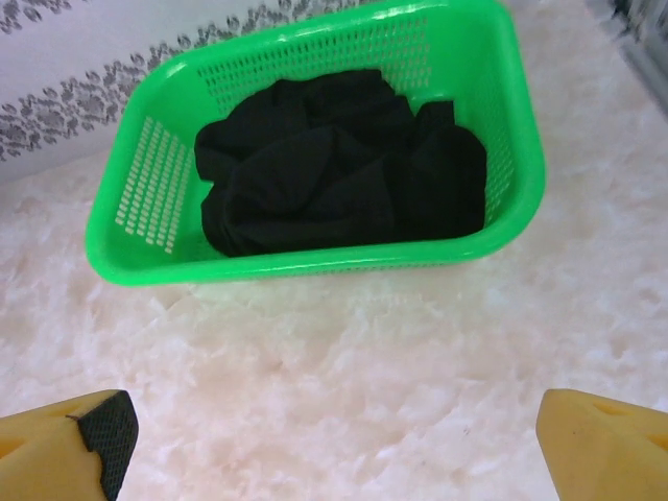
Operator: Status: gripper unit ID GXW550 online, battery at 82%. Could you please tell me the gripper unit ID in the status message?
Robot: The unit ID is GXW550.
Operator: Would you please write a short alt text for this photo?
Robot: A green basket holding dark cloth sits on a pale, mottled surface, with yellow gripper fingers at the lower corners.
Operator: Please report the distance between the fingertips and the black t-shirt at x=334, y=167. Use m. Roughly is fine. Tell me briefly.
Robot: Approximately 0.26 m.
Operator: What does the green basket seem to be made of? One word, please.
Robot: Plastic
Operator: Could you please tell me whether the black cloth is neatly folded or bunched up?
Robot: The black cloth is loosely bunched up.
